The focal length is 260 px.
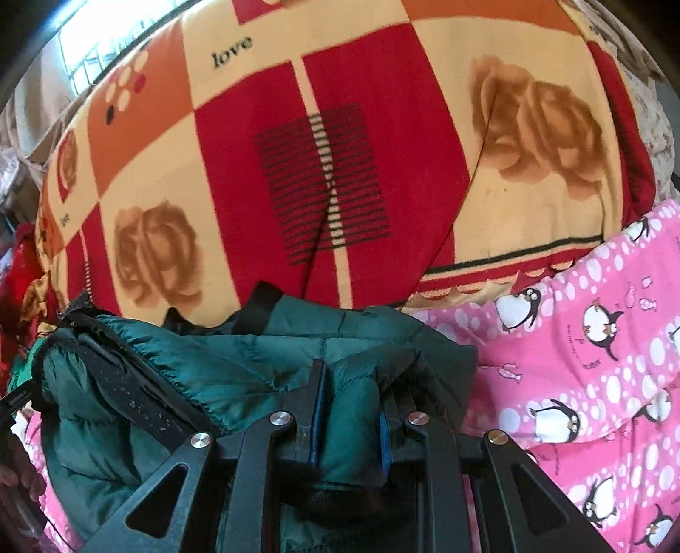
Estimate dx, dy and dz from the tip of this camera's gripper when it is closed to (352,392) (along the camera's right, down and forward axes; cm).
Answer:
(0.3, -0.2, -3.4)

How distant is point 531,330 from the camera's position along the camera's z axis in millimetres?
192

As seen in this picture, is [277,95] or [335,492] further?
[277,95]

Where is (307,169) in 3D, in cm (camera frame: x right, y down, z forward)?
(-3.3, -12.4, 22.4)

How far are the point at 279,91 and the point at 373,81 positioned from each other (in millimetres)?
94

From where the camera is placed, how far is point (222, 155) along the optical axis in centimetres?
22.6

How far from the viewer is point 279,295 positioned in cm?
24.9

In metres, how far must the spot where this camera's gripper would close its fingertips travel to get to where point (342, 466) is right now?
0.060

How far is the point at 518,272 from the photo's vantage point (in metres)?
0.216

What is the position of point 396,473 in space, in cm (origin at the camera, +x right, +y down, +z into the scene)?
(1.6, 5.1, 6.5)

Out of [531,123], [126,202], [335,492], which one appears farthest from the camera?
[126,202]

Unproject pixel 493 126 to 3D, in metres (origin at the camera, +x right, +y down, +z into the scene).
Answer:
(0.155, -0.179, 0.191)

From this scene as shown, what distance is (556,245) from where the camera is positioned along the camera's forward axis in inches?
7.65

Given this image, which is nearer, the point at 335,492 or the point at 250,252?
the point at 335,492

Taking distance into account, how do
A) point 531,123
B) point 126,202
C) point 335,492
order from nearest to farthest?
1. point 335,492
2. point 531,123
3. point 126,202

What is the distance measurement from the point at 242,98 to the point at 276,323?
0.785 feet

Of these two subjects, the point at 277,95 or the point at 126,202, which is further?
the point at 126,202

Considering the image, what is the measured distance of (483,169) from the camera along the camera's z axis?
0.672ft

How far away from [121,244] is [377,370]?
40.9 cm

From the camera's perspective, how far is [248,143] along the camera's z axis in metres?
0.219

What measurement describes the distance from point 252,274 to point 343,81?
220mm

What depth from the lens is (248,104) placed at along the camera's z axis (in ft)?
0.663

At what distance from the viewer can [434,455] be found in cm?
6.1

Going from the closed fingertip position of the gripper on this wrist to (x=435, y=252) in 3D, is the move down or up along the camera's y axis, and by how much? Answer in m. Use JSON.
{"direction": "up", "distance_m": 0.082}

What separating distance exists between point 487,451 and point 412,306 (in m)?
0.191

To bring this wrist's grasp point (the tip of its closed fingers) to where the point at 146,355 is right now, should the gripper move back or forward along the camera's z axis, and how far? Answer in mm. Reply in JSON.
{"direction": "forward", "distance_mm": 20}

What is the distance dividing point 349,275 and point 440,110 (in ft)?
0.610
